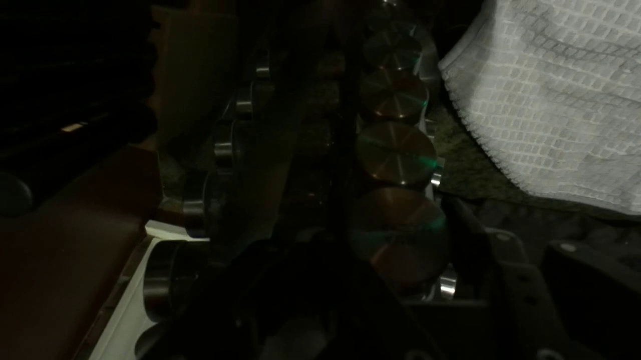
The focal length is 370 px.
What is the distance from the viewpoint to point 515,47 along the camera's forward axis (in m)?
0.371

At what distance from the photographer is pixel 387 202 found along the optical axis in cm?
13.7

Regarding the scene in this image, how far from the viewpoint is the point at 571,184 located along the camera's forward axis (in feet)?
1.624

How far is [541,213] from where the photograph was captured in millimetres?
545

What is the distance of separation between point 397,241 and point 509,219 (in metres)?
0.508

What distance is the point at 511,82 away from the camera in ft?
1.304

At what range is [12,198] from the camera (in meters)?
0.137

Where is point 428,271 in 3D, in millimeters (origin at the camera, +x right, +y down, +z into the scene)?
(35, 31, 124)

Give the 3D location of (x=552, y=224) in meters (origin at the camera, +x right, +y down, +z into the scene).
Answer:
(0.345, 0.066, 0.556)

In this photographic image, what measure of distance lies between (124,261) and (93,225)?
0.383 ft

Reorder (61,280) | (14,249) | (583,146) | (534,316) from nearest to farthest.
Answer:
(534,316) < (14,249) < (61,280) < (583,146)

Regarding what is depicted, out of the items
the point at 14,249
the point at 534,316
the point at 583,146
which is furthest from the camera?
the point at 583,146

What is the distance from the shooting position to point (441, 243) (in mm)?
129

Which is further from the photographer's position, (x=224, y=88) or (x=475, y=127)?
(x=475, y=127)

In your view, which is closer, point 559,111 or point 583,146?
point 559,111

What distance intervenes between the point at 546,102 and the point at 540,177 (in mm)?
111

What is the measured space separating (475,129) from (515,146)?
63 millimetres

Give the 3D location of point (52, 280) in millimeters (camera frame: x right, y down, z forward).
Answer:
(-287, 106, 389)

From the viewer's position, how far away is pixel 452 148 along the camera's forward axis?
0.486 m

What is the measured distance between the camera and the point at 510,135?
1.454ft

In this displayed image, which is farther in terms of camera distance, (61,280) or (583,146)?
(583,146)

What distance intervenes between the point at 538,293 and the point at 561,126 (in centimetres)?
42.4

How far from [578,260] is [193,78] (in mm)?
270
